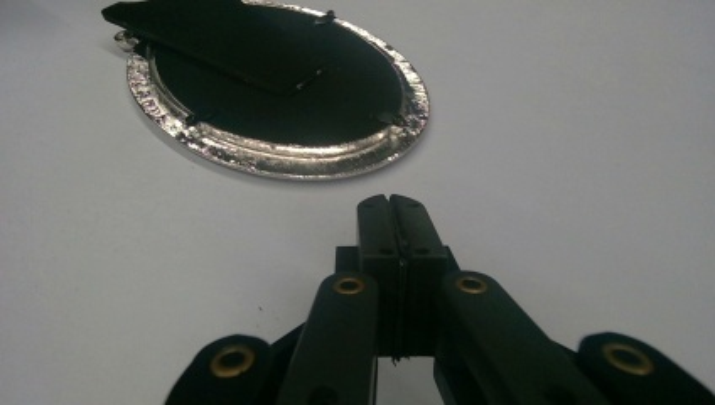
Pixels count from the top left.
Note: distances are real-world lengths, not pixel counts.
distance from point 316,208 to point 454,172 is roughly 0.065 m
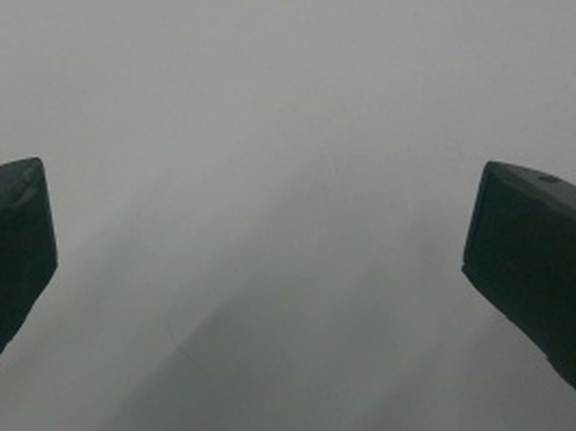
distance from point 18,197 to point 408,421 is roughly 0.096 m
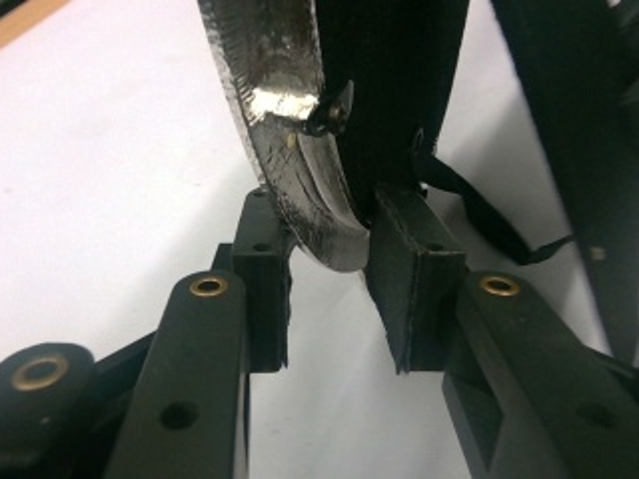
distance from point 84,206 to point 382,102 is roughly 0.161 m
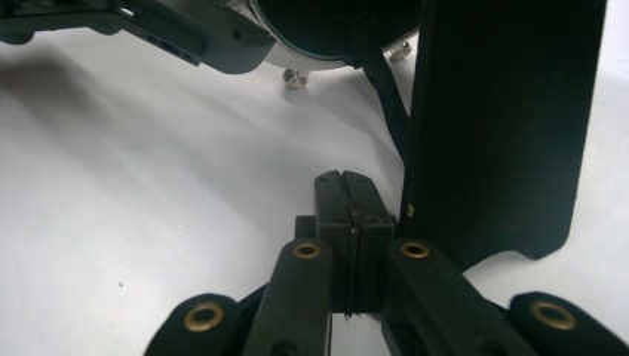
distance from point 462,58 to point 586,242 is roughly 0.086 m
